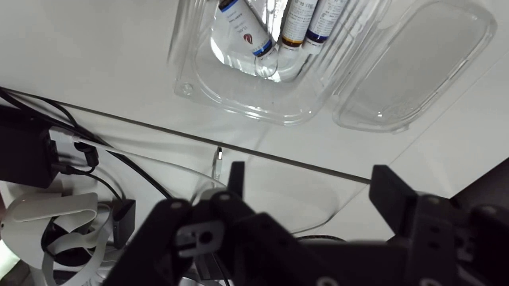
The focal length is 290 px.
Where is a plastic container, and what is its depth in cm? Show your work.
Position in the image: (254, 97)
Edge pixels: (176, 66), (467, 66)
Apparent size = 467 − 176 = 291 px
Real size ≈ 35.6 cm
Depth = focal length × real size / apparent size = 290 × 35.6 / 291 = 35.5 cm
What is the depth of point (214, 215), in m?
0.115
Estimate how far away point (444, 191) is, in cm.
52.9
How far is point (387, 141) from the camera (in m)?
0.444
